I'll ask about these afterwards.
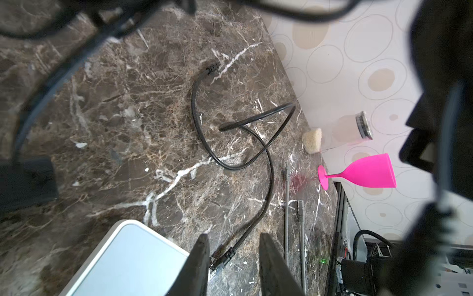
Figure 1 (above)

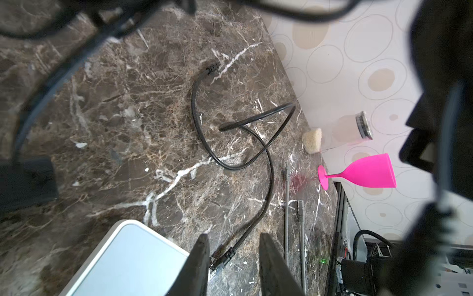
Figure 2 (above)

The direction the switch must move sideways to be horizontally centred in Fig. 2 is right.
